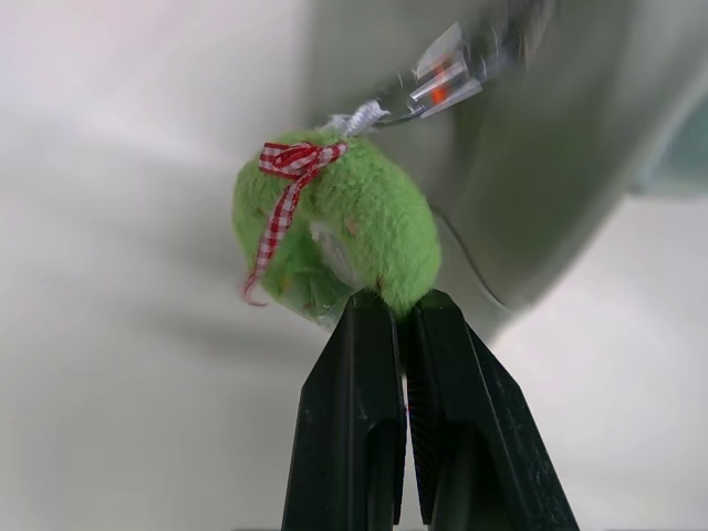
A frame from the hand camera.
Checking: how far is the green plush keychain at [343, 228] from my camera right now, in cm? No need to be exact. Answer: 9
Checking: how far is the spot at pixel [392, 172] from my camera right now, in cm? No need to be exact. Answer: 9
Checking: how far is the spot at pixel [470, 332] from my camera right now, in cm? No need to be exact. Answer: 8
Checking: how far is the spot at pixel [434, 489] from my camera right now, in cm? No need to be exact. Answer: 7
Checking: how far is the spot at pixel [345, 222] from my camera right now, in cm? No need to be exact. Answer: 9
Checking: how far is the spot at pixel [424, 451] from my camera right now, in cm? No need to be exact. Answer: 7
